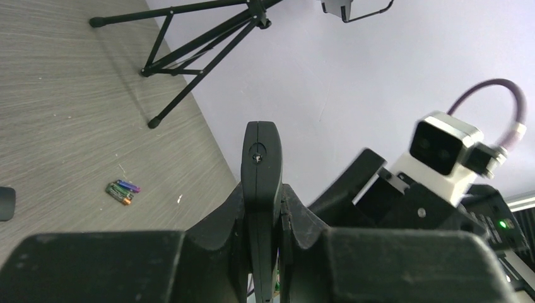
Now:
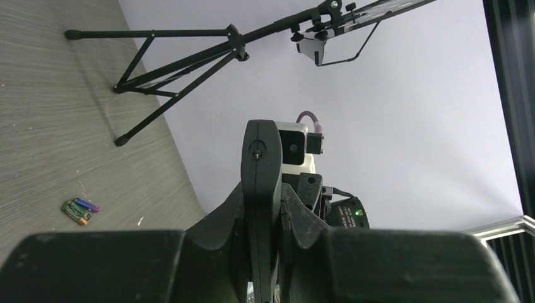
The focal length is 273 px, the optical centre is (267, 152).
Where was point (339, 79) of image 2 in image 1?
[371, 37]
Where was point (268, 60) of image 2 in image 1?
[292, 26]
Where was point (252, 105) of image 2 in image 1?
[279, 75]
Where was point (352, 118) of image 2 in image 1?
[388, 79]
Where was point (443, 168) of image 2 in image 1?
[497, 126]
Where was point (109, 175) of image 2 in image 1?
[146, 157]
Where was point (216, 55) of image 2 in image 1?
[237, 25]
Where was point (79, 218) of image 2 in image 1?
[122, 198]
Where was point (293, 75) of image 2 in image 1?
[321, 39]
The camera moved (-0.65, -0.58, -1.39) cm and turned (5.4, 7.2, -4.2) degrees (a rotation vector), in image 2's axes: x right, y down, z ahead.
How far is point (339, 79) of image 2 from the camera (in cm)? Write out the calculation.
Same point in image 1: (371, 37)
Lens distortion: small
Corrected for the turn = (371, 37) rotated by (-5.4, -7.2, 4.2) degrees = (337, 76)
Shift in y = 76 - 79 = -3 px, too small to triangulate
Depth by eye ≈ 78.2 cm
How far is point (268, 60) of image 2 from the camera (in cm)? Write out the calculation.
Same point in image 1: (292, 26)
Lens distortion: small
Corrected for the turn = (292, 26) rotated by (-5.4, -7.2, 4.2) degrees = (265, 57)
Shift in x = 265 - 268 = -3 px, too small to triangulate
Depth by eye ≈ 78.1 cm
